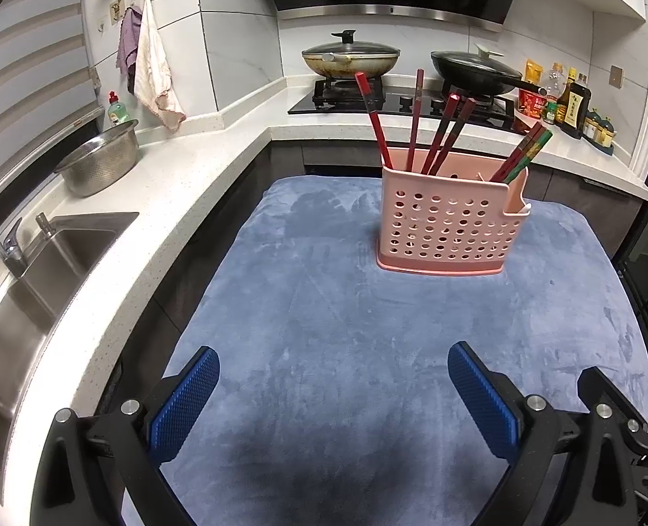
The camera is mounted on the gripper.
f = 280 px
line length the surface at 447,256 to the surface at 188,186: 0.440 metres
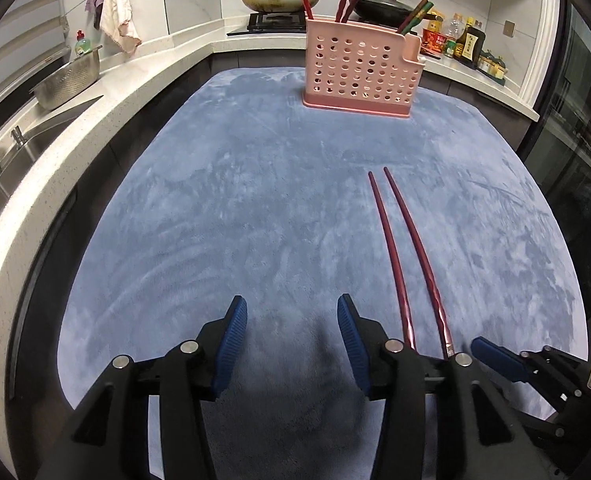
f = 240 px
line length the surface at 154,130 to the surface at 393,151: 0.444 metres
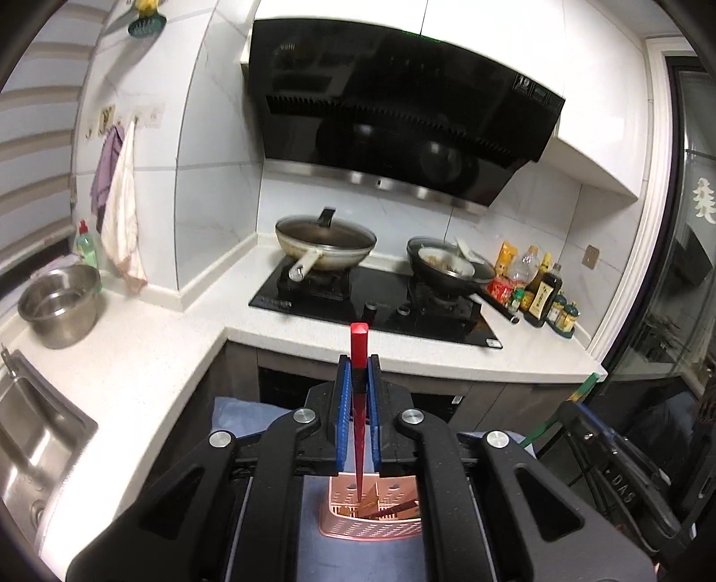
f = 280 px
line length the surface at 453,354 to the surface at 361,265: 0.560 metres
